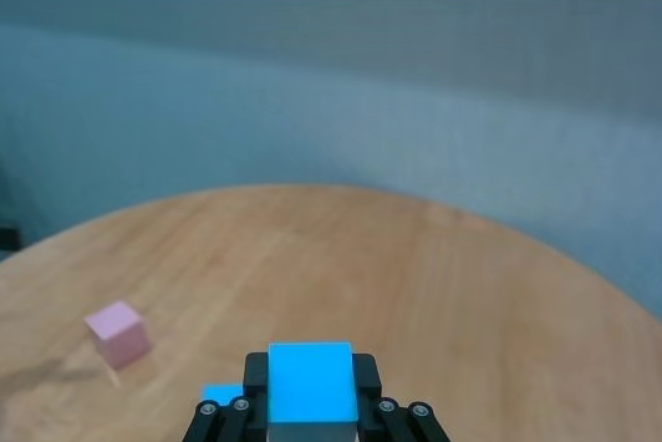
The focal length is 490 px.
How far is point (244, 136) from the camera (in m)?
0.65
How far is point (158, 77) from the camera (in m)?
0.70
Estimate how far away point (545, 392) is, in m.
0.31
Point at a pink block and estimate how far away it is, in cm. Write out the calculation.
Position in the image: (118, 328)
Edge pixels: (106, 307), (132, 361)
Span in pixels = √((132 - 106)² + (361 - 307)²) = 60 px
True span ≈ 4.3 cm
Depth = focal length · true span / span in pixels = 490 · 4.3 / 60 = 35.1 cm
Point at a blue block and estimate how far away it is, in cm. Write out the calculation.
Position in the image: (311, 380)
Edge pixels: (268, 399), (355, 399)
Span in pixels = 355 - 268 = 87 px
True span ≈ 2.6 cm
Depth = focal length · true span / span in pixels = 490 · 2.6 / 87 = 14.6 cm
